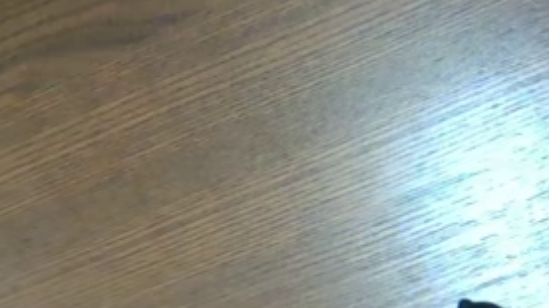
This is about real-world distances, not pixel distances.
The vector from the spot at pixel (x=319, y=205) to the spot at pixel (x=428, y=36) has a length of 0.076 m.
The vector from the spot at pixel (x=12, y=171) to the spot at pixel (x=199, y=66) has a length of 0.082 m.
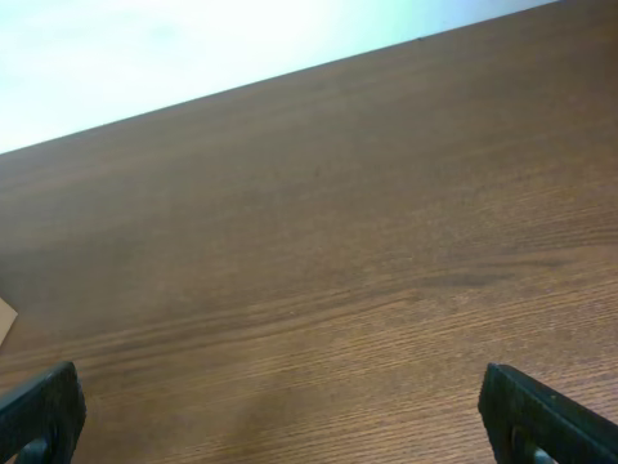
The vector from the spot at pixel (x=171, y=101) to the spot at pixel (x=304, y=245) has a length of 0.367 m.
The vector from the spot at pixel (x=94, y=114) to the spot at pixel (x=599, y=177) has a length of 0.589 m.
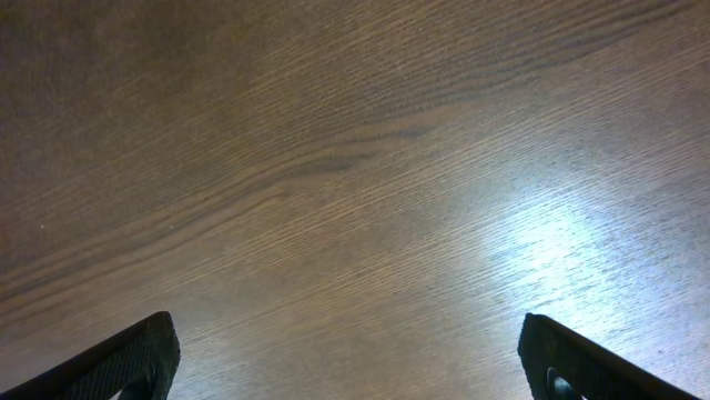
The vector from the spot at pixel (x=374, y=167) to the spot at pixel (x=249, y=271) has a length of 0.115 m.
The vector from the spot at pixel (x=670, y=53) to the spot at pixel (x=545, y=357) has a length of 0.233 m.
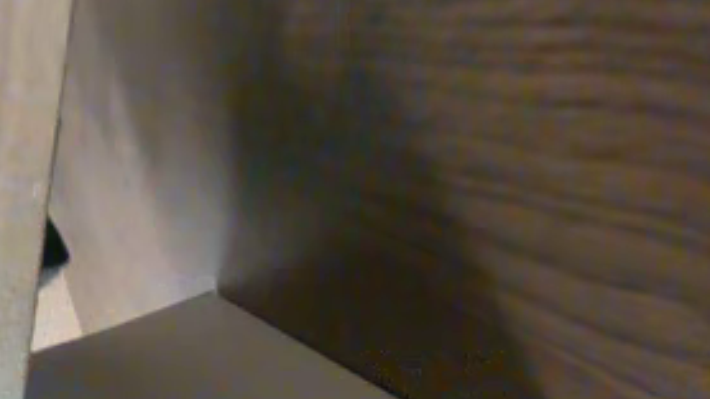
The vector from the spot at pixel (x=575, y=267) to the spot at pixel (x=264, y=280) has a length of 0.136 m.
The vector from the spot at pixel (x=381, y=285) to the spot at pixel (x=491, y=182) has a length of 0.052 m.
